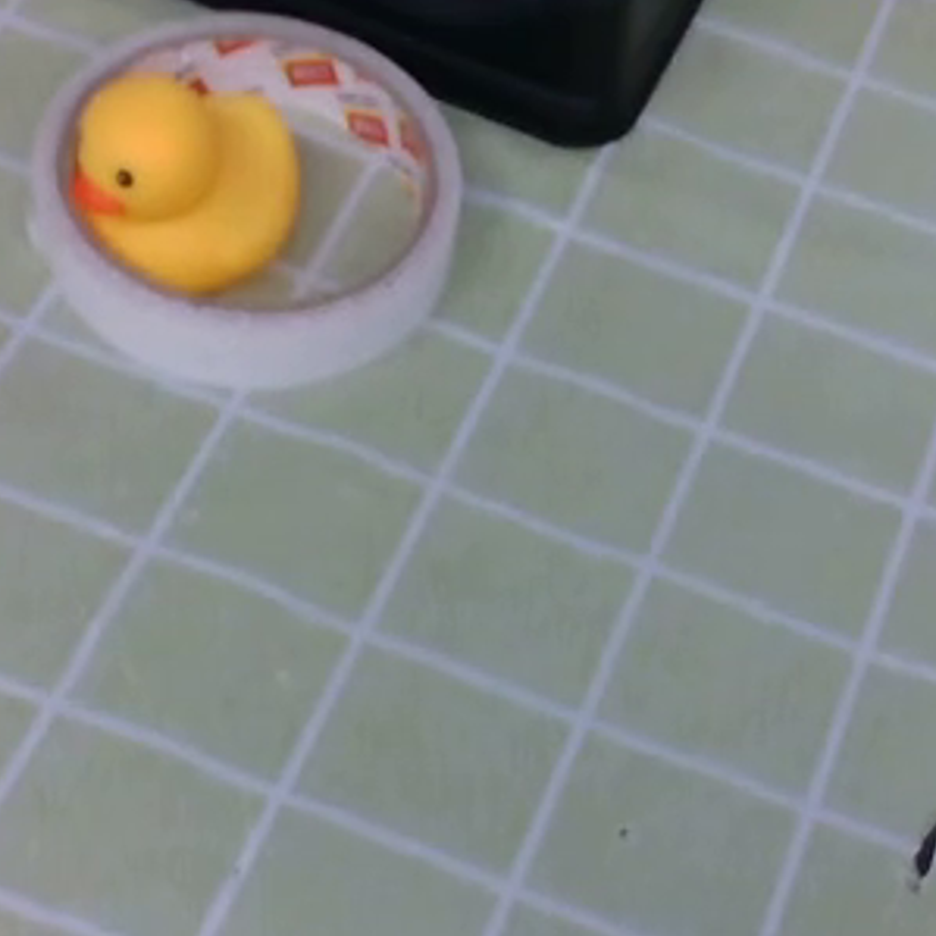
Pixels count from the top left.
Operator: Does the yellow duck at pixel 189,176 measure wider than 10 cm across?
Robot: No
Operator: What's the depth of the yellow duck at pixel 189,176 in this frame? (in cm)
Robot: 39.5 cm
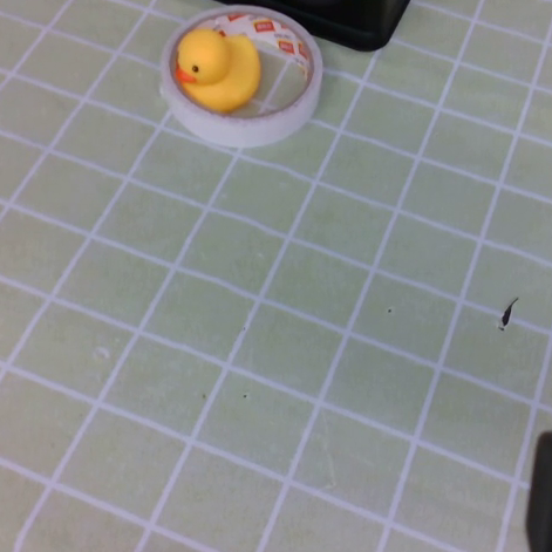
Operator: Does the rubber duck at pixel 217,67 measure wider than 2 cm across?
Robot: Yes
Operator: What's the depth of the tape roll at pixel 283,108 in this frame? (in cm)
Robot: 40.0 cm
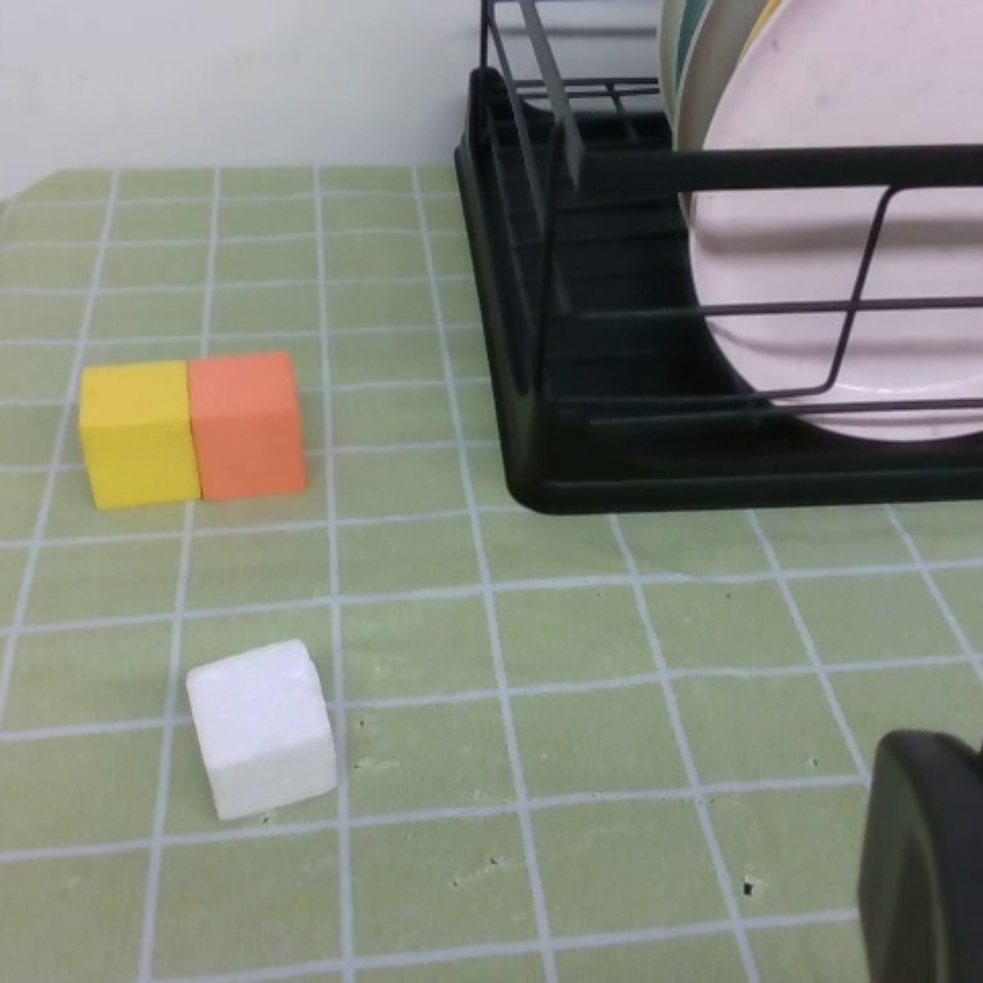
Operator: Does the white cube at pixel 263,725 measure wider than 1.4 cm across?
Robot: Yes
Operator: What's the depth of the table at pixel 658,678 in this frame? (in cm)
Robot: 38.8 cm
